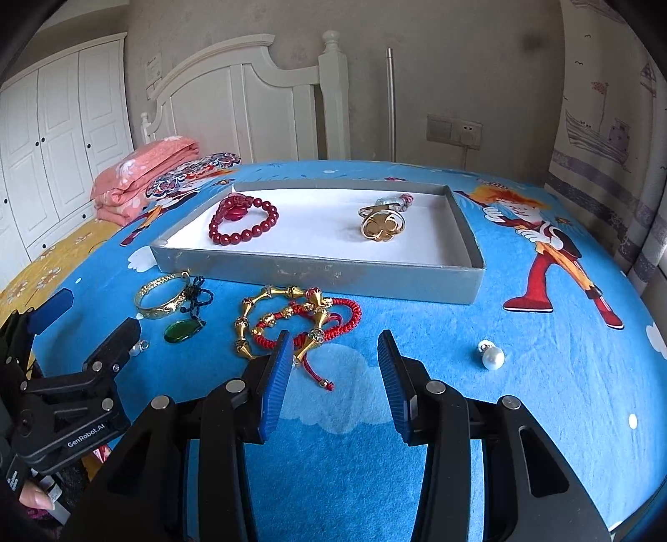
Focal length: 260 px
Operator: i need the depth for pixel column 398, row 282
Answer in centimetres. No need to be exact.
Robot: 17 cm
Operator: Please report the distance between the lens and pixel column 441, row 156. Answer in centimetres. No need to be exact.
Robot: 72 cm
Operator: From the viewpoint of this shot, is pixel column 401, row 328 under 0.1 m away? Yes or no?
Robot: no
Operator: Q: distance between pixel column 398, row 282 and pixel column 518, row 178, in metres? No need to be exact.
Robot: 0.78 m
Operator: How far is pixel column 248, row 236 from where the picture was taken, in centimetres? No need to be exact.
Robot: 25 cm
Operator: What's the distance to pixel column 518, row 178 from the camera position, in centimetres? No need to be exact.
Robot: 63 cm
